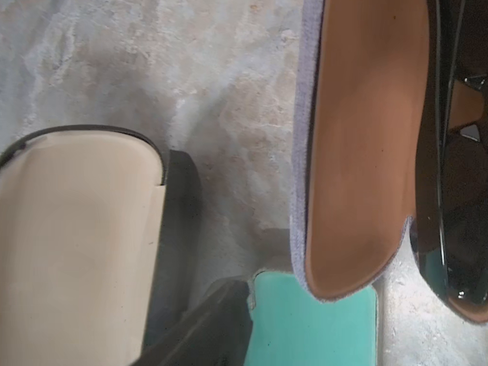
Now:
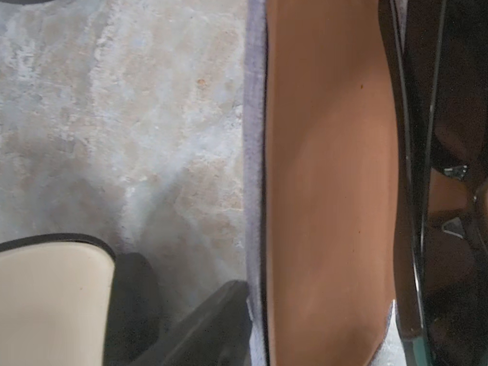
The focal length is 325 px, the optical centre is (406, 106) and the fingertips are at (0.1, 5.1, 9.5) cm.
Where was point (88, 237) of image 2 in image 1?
[140, 134]
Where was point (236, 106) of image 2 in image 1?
[282, 30]
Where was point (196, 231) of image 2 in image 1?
[235, 143]
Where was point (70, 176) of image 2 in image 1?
[129, 86]
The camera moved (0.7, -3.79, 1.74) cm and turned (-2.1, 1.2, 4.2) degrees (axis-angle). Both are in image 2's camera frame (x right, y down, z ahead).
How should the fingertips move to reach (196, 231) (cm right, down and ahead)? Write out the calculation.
Same point in image 1: (235, 143)
Lens distortion: small
Without the rotation = (235, 143) rotated by (2.1, -1.2, -4.2) degrees = (230, 144)
Disparity in y = 144 - 231 = -87 px
Pixels from centre = 144 - 106 = 38 px
Depth = (focal length * move down - pixels from centre * move ahead) / disparity = (325 * (-3.79) - 38 * 1.74) / (-87) = (-1231.75 - 66.12) / (-87) = -1297.87 / (-87) = 14.9 cm
Right of the camera ~ -9.6 cm
Down from the camera ~ 5.3 cm
From the fingertips = (right, down, depth) - fingertips = (-9.6, 5.3, 14.9) - (0.1, 5.1, 9.5) = (-9.7, 0.2, 5.4) cm
Would closing now pinch that exact spot? no
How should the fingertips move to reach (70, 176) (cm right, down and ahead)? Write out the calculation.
Same point in image 1: (129, 86)
Lens distortion: small
Without the rotation = (129, 86) rotated by (2.1, -1.2, -4.2) degrees = (115, 95)
Disparity in y = 95 - 176 = -81 px
Pixels from centre = 95 - 106 = -11 px
Depth = (focal length * move down - pixels from centre * move ahead) / disparity = (325 * (-3.79) - (-11) * 1.74) / (-81) = (-1231.75 - (-19.14)) / (-81) = -1212.61 / (-81) = 15.0 cm
Right of the camera ~ -15.6 cm
Down from the camera ~ 3.0 cm
From the fingertips = (right, down, depth) - fingertips = (-15.6, 3.0, 15.0) - (0.1, 5.1, 9.5) = (-15.7, -2.1, 5.5) cm
Would closing now pinch that exact spot? no
